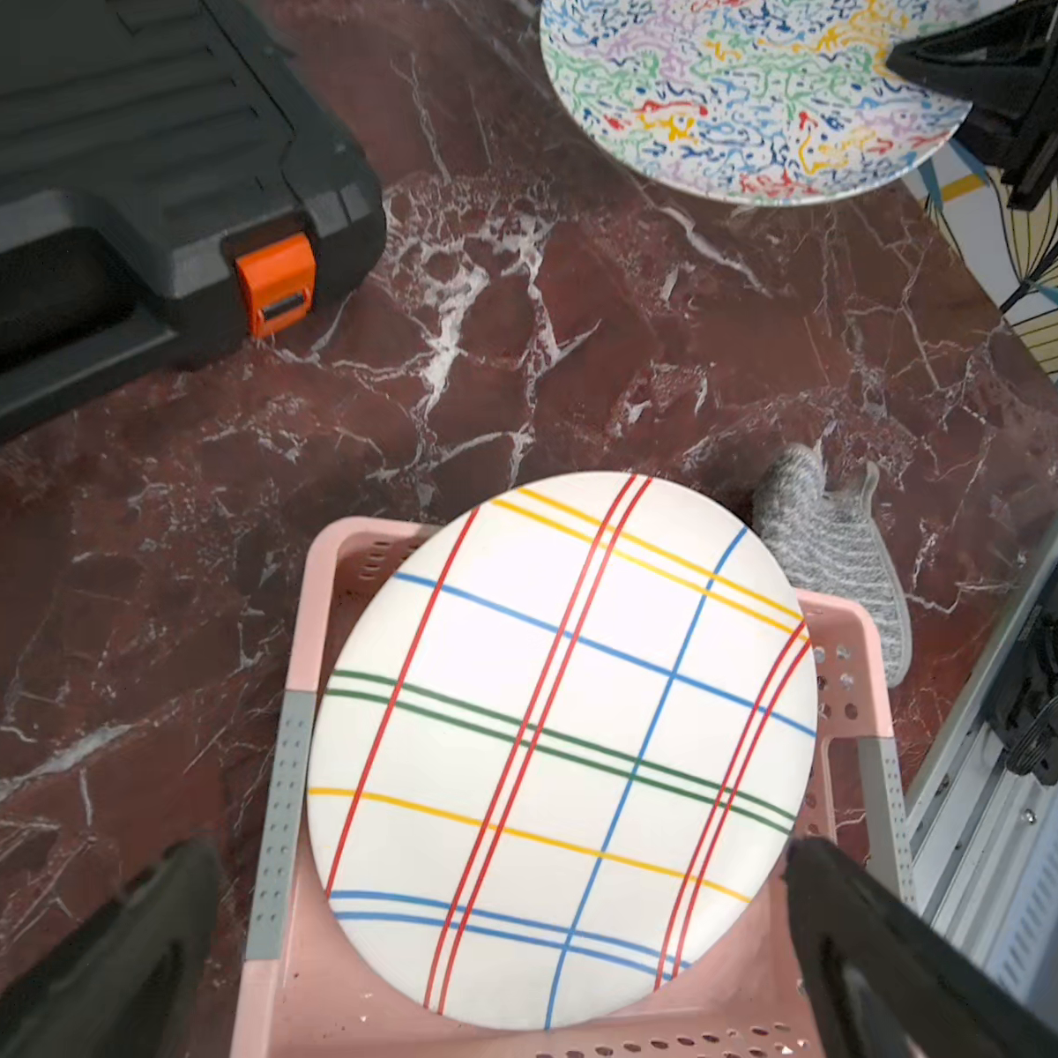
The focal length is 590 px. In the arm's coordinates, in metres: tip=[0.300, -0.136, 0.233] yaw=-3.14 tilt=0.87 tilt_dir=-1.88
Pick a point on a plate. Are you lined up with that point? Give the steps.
Plate: at (749, 100)
Where the gripper would land if it went straight down: (358, 794)
Offset right in the picture ~ 0.205 m
Offset up in the picture ~ 0.379 m
Picture right, in the arm's axes = (cos(yaw), sin(yaw)) = (cos(-3.14), sin(-3.14)) = (-1.000, -0.002)
Picture up, in the arm's axes = (-sin(yaw), cos(yaw)) = (0.002, -1.000)
Move = offset right * picture right + offset up * picture up = 0.205 * (-1.000, -0.002) + 0.379 * (0.002, -1.000) = (-0.204, -0.379) m
Goal = tip + move = (0.300, -0.136) + (-0.204, -0.379) = (0.096, -0.515) m
Length of the move = sqrt((-0.204)**2 + (-0.379)**2) = 0.430 m
Lined up (within 0.02 m)? 0.430 >= 0.02, so no
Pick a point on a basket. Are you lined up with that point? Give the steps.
Basket: at (315, 1004)
Where the gripper would land if it went straight down: (358, 794)
Offset right in the picture ~ -0.008 m
Offset up in the picture ~ -0.083 m
Picture right, in the arm's axes = (cos(yaw), sin(yaw)) = (cos(-3.14), sin(-3.14)) = (-1.000, -0.002)
Picture up, in the arm's axes = (-sin(yaw), cos(yaw)) = (0.002, -1.000)
Move = offset right * picture right + offset up * picture up = -0.008 * (-1.000, -0.002) + (-0.083) * (0.002, -1.000) = (0.008, 0.083) m
Goal = tip + move = (0.300, -0.136) + (0.008, 0.083) = (0.308, -0.053) m
Length of the move = sqrt(0.008**2 + 0.083**2) = 0.083 m
Lined up (within 0.02 m)? 0.083 >= 0.02, so no
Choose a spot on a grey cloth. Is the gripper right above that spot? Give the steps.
Grey cloth: at (820, 534)
Where the gripper would land if it went straight down: (358, 794)
Offset right in the picture ~ 0.294 m
Offset up in the picture ~ 0.144 m
Picture right, in the arm's axes = (cos(yaw), sin(yaw)) = (cos(-3.14), sin(-3.14)) = (-1.000, -0.002)
Picture up, in the arm's axes = (-sin(yaw), cos(yaw)) = (0.002, -1.000)
Move = offset right * picture right + offset up * picture up = 0.294 * (-1.000, -0.002) + 0.144 * (0.002, -1.000) = (-0.294, -0.145) m
Goal = tip + move = (0.300, -0.136) + (-0.294, -0.145) = (0.006, -0.281) m
Length of the move = sqrt((-0.294)**2 + (-0.145)**2) = 0.328 m
Lined up (within 0.02 m)? 0.328 >= 0.02, so no
